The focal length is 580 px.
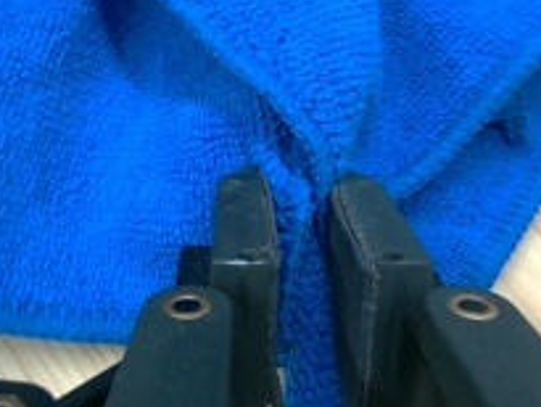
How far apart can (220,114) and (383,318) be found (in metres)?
0.052

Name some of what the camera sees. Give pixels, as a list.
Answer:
- blue cloth (241, 88)

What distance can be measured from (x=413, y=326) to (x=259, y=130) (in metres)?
0.044

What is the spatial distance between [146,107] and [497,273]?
76mm

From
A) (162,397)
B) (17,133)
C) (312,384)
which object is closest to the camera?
(162,397)

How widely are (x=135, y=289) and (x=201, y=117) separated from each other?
35 mm

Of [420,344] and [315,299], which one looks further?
[315,299]

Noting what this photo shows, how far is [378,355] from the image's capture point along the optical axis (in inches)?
2.87

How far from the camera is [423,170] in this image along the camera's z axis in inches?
3.95

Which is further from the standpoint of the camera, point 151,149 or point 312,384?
point 151,149

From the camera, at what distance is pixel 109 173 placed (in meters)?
0.110

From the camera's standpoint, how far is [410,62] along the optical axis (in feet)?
0.368

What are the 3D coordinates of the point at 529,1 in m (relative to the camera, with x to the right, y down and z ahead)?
(0.052, -0.041, 0.115)

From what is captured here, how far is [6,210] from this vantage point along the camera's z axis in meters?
0.101

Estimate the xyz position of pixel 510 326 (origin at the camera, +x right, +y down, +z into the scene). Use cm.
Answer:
(2.6, 1.3, 6.5)

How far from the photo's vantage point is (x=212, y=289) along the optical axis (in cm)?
7.1

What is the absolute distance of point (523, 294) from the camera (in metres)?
0.120

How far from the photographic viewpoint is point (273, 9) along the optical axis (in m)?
0.099
